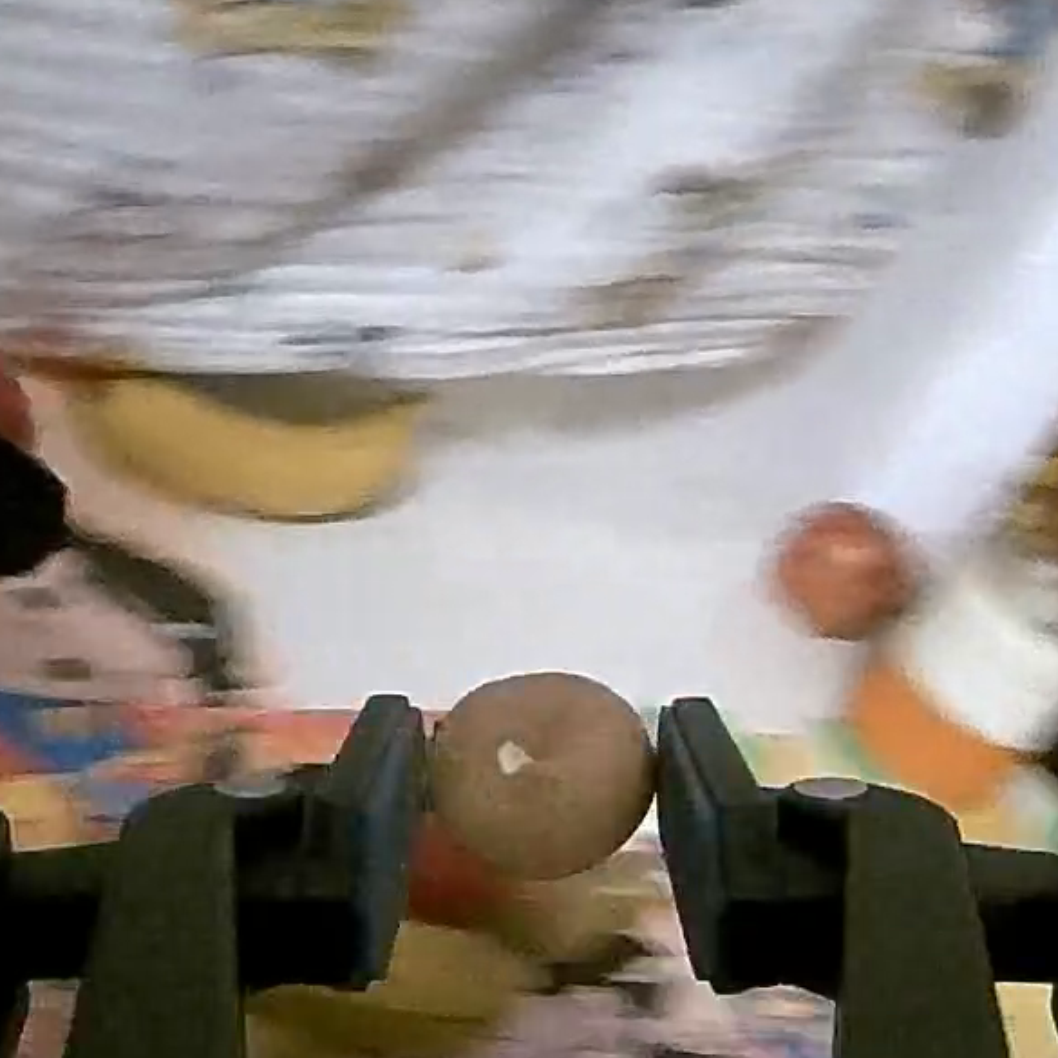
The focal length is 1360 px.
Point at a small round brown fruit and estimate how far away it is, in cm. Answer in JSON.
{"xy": [539, 758], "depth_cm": 14.7}
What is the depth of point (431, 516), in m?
0.524
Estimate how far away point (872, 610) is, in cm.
61.9
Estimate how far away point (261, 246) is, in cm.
42.0
